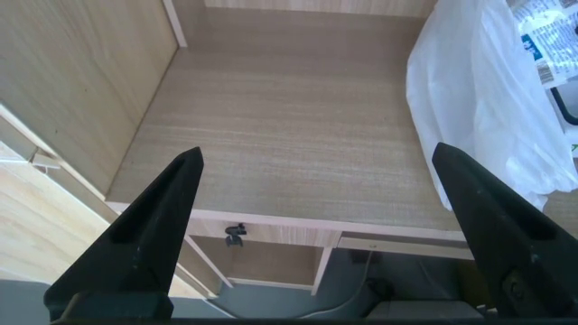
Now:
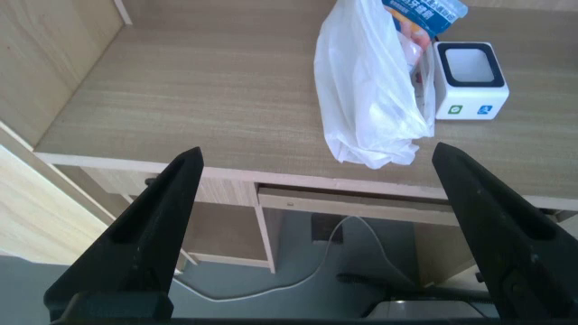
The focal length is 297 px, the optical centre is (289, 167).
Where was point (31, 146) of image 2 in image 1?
[102, 195]
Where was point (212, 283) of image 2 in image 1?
[250, 308]
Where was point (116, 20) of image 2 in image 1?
[172, 43]
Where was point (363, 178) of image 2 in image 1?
hidden
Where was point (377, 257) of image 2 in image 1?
[418, 277]
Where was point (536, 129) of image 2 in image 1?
out of view
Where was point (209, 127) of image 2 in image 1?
[296, 170]
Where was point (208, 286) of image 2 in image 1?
[245, 311]
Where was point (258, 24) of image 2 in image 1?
[323, 46]
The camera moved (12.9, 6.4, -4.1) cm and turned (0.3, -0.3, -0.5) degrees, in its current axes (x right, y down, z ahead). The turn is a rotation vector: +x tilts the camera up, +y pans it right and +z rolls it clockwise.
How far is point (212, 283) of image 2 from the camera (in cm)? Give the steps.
Same point in image 1: (250, 308)
Lens distortion: small
Without the rotation = (250, 308) rotated by (-0.3, 0.3, 0.5) degrees = (250, 309)
Disparity in x = 250 - 212 = 38 px
Pixels from centre = 250 - 289 = -39 px
Depth = (focal length × move right - pixels from centre × move ahead) / disparity = (297 × 12.9 - (-39) × (-4.1)) / 38 = (3831.3 - 159.9) / 38 = 3671.4 / 38 = 96.6 cm
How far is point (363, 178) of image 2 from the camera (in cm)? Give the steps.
Same point in image 1: hidden, so can't triangulate
Estimated depth ≈ 38.7 cm
